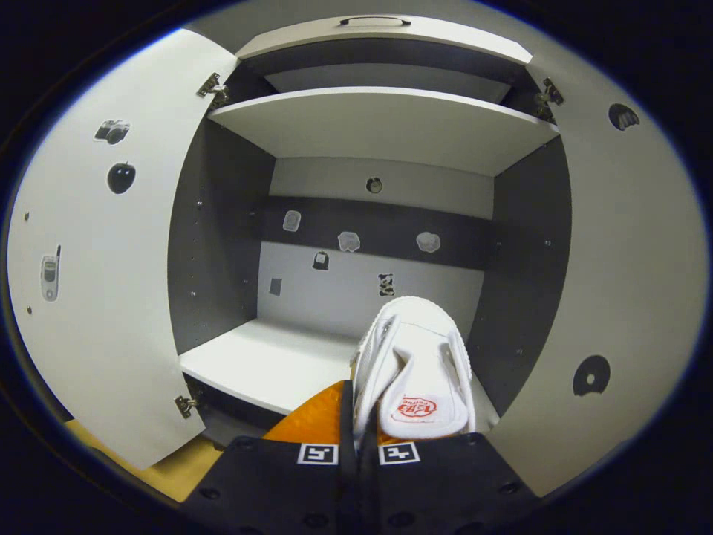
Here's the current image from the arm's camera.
- The point at [198, 125] and the point at [313, 263]: which is further from the camera?
- The point at [313, 263]
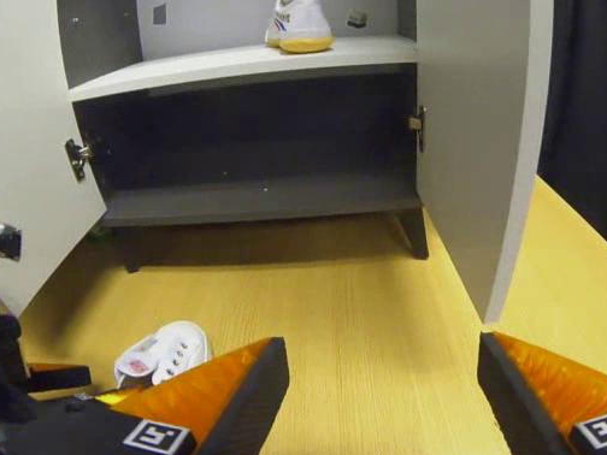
- The point at [577, 135] and the point at [183, 420]: which is further from the camera?
- The point at [577, 135]
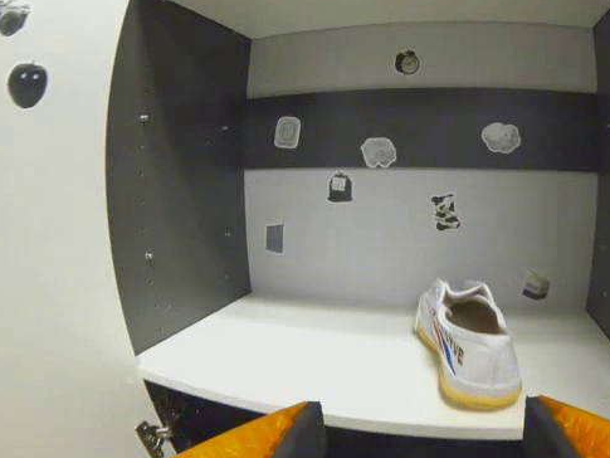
- The point at [84, 217] and the point at [209, 357]: which is further from the camera?
- The point at [209, 357]
